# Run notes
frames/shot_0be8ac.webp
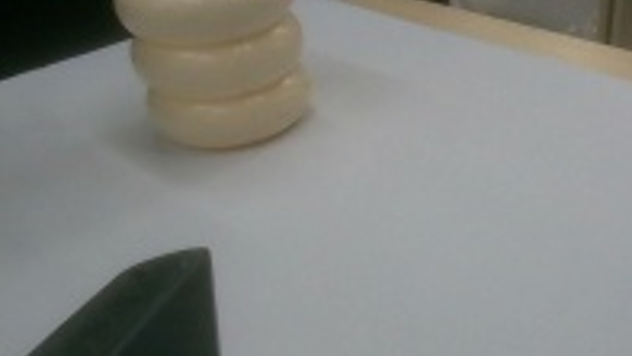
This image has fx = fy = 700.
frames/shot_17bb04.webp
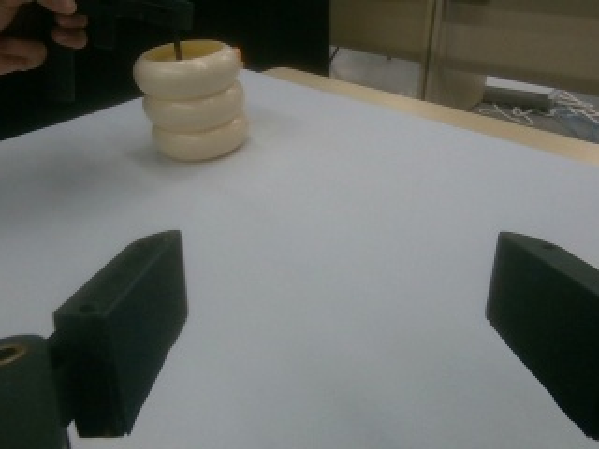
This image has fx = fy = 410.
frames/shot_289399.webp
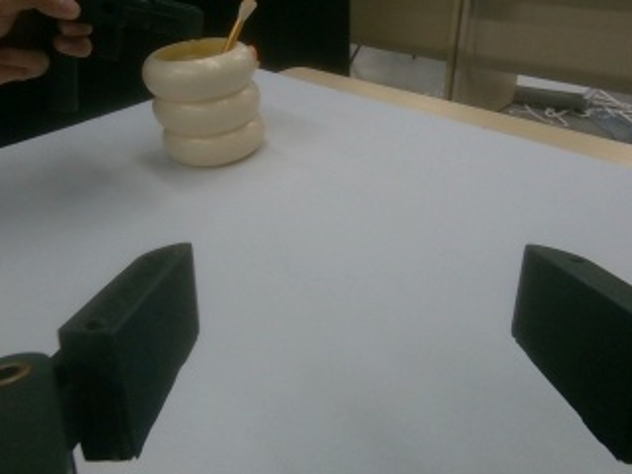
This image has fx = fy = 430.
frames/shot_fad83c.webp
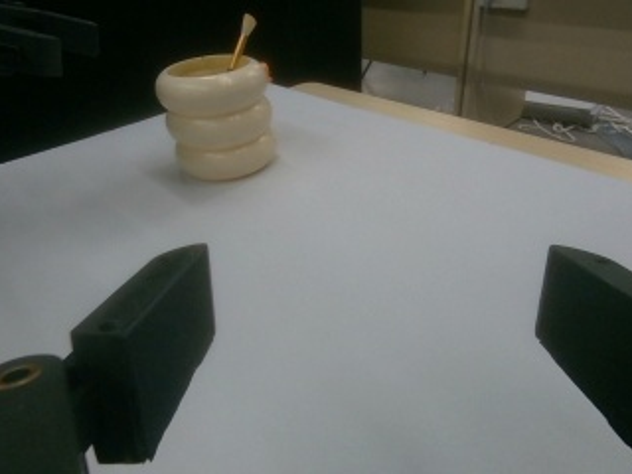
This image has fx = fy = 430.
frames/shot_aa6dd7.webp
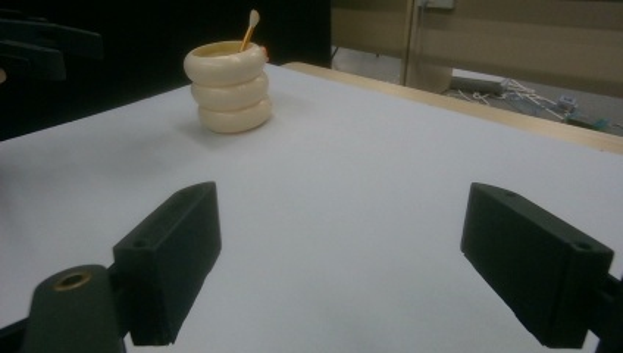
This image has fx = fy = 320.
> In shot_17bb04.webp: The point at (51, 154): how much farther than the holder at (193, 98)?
68 mm
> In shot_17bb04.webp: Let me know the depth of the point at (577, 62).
1333 mm
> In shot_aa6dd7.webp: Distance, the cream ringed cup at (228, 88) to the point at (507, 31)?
1442 mm
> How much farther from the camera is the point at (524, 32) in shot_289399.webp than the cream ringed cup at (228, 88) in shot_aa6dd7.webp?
1079 mm
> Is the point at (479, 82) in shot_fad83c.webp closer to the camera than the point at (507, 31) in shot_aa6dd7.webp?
no
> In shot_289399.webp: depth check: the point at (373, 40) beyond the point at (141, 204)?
yes
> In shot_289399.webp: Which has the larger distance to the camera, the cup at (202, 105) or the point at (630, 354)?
the cup at (202, 105)
